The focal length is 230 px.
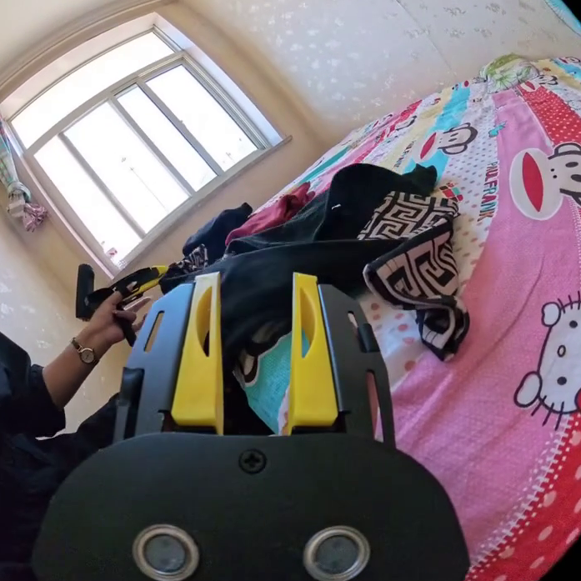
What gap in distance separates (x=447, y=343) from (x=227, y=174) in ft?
5.836

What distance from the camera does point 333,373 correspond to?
0.074 meters

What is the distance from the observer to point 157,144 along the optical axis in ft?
4.311

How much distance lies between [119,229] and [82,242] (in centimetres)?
27.4

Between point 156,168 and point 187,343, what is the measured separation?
1.790 m

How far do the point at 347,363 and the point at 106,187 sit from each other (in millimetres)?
1819

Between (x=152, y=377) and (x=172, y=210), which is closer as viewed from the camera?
(x=152, y=377)

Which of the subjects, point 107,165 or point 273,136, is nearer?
point 107,165

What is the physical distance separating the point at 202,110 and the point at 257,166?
0.718 m

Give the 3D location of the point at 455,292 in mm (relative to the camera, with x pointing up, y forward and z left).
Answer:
(-2, 152, -123)

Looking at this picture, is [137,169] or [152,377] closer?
[152,377]

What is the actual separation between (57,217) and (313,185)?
1509mm

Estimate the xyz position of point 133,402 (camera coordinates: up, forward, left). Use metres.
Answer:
(-0.036, 0.057, 0.047)

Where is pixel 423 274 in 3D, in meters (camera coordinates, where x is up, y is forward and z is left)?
(0.010, 0.154, -0.095)

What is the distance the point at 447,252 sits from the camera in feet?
0.575

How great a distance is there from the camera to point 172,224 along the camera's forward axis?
4.342 feet

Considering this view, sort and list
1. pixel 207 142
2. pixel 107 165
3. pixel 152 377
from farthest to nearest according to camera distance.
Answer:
pixel 207 142 > pixel 107 165 > pixel 152 377

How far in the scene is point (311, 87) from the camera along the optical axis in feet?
4.219

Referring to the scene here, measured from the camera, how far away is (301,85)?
1317mm

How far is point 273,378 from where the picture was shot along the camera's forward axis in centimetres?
20.5

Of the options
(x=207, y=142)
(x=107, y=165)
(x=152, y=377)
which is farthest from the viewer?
(x=207, y=142)

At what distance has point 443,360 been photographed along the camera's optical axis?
0.122 m

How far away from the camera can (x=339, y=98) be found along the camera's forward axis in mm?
1255
